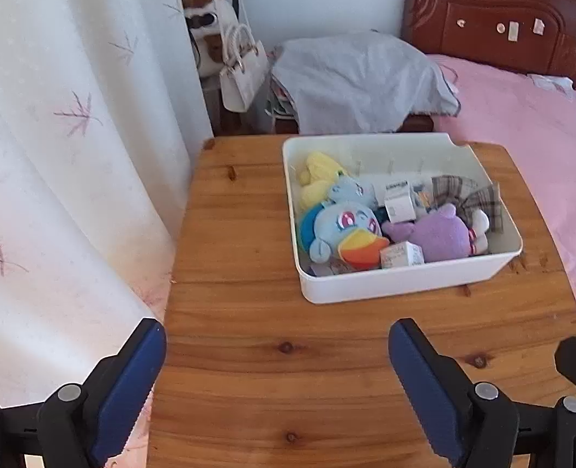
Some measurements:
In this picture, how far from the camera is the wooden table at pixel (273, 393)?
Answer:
35.0 cm
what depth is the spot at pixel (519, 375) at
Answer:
34.7 cm
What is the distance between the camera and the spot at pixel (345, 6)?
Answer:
89.1 cm
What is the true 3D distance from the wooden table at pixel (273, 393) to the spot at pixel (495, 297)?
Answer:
33.0 cm
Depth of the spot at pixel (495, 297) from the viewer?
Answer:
41.0 cm
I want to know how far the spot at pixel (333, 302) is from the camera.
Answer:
41.4 cm
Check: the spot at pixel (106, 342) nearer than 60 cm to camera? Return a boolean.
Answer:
True
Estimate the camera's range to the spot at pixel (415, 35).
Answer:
93.4 cm
